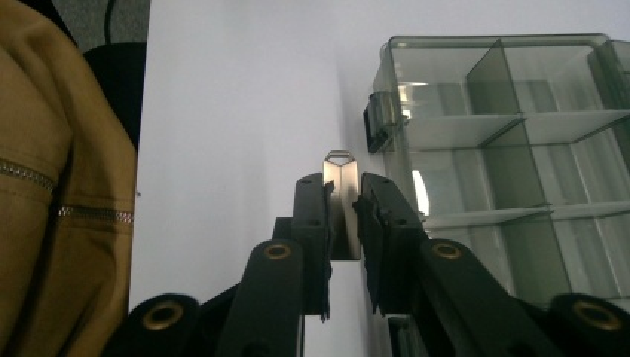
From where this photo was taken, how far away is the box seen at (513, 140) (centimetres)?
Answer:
Approximately 16.9 cm.
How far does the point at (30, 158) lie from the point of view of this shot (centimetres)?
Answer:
Approximately 17.3 cm.
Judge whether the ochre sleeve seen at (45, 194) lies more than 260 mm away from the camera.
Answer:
No.
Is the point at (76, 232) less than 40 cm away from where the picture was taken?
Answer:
Yes.
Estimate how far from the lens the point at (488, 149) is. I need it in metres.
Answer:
Approximately 0.191 m.
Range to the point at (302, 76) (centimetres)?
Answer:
Approximately 20.9 cm.
